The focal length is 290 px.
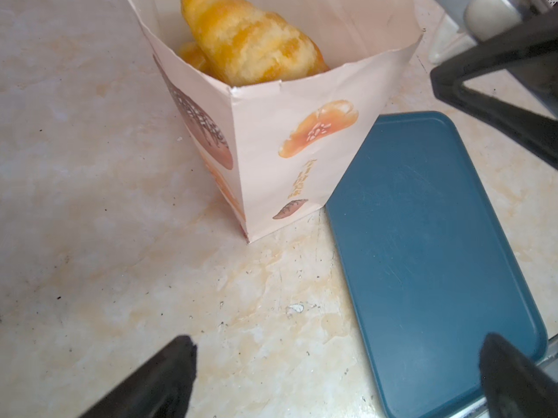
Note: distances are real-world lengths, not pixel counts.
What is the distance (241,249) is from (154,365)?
0.28 m

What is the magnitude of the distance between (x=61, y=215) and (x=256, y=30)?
0.29 metres

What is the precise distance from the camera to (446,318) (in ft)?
1.18

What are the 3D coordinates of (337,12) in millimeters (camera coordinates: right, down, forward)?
(48, -150, 225)

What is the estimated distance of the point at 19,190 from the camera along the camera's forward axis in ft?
1.21

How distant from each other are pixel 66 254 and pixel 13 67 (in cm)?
23.2

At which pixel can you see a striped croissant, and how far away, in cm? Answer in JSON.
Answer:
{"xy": [245, 43], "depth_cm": 18.9}

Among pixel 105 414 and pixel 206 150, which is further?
pixel 206 150

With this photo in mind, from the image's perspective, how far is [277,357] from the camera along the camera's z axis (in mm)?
338

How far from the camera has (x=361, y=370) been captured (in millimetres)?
341

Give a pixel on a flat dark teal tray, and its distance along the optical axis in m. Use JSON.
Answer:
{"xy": [424, 266], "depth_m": 0.378}

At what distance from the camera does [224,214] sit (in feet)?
1.24

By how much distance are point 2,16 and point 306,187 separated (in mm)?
444

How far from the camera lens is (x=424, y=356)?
1.132 feet

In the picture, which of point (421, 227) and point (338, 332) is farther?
point (421, 227)

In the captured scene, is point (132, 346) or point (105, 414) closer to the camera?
point (105, 414)

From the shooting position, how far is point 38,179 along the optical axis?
1.225 ft

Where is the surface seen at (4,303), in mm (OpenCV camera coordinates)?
(-246, 79, 336)

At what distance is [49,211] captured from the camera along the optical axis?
0.36m
